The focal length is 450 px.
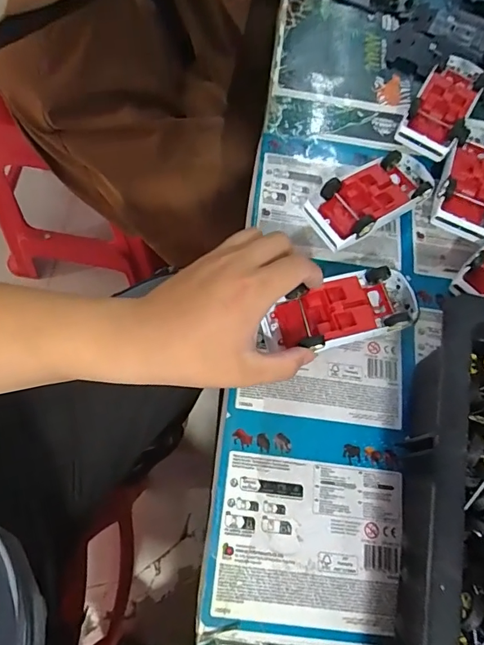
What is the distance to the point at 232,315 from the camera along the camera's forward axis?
0.29 metres

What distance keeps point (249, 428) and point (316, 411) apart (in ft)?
0.18

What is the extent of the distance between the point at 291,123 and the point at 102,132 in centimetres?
29.4

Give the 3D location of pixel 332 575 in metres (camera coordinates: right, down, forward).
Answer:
(0.064, 0.180, 0.316)

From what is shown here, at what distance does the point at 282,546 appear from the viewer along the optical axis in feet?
1.05

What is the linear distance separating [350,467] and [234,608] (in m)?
0.13

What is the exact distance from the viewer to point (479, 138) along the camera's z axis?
45.1 cm

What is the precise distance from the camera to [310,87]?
483 millimetres

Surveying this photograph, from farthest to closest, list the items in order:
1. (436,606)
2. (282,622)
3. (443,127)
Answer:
1. (443,127)
2. (282,622)
3. (436,606)

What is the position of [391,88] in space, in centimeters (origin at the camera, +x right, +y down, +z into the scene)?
(16.1, -25.3, 49.0)

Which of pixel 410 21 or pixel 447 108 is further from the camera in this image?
pixel 410 21

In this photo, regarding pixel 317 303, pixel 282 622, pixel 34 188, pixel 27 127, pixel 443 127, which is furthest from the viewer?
pixel 34 188

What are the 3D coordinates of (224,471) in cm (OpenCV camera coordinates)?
(-1.3, 11.2, 33.5)

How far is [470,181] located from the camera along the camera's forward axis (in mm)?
414

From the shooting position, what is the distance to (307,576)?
315 millimetres

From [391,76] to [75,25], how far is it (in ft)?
1.28

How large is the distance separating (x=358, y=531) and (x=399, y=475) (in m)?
0.05

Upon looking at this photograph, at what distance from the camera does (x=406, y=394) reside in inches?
14.52

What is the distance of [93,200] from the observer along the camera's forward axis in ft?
2.42

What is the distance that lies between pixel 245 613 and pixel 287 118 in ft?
1.44

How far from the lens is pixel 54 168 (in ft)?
2.36

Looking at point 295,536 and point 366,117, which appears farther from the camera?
point 366,117
